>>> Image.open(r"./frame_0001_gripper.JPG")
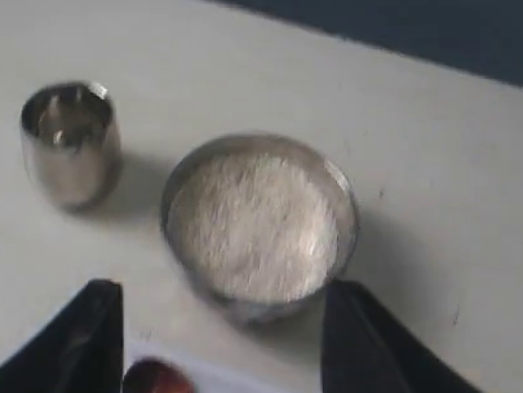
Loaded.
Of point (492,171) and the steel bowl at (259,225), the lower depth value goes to the steel bowl at (259,225).
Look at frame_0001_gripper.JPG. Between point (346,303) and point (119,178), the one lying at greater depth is point (119,178).
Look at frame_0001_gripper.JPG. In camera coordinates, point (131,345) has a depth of 448 millimeters.
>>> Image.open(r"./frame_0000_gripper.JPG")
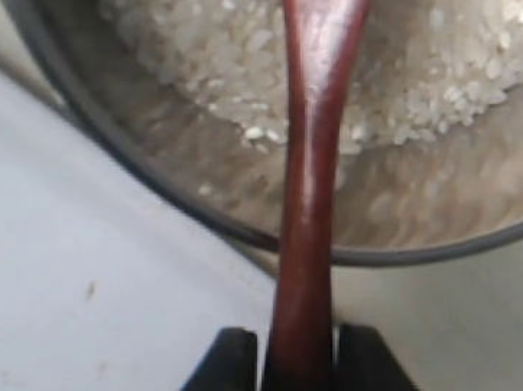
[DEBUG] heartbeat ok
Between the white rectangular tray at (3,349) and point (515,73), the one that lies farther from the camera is the white rectangular tray at (3,349).
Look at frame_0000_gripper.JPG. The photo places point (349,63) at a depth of 100 millimeters.
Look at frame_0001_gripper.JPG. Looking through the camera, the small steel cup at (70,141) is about 479 millimeters away.
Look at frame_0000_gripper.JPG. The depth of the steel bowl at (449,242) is 127 millimeters.
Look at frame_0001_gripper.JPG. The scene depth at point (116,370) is 110 millimeters.
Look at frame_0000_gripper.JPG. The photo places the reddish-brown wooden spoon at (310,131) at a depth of 100 millimeters.
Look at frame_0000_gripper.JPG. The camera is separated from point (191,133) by 123 millimeters.
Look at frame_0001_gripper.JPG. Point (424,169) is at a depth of 569 millimeters.
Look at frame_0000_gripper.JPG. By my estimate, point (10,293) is 178 millimeters from the camera.
